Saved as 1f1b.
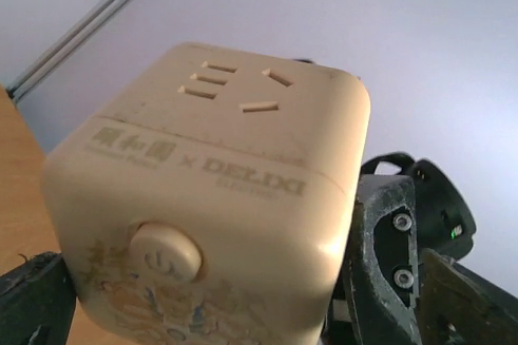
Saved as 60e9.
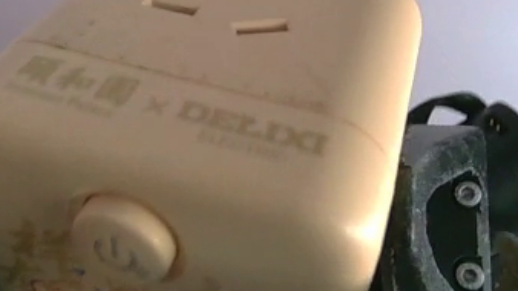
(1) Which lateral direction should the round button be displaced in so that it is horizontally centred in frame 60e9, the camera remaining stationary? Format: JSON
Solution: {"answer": "right"}
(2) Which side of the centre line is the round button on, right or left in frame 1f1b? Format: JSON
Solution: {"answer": "left"}
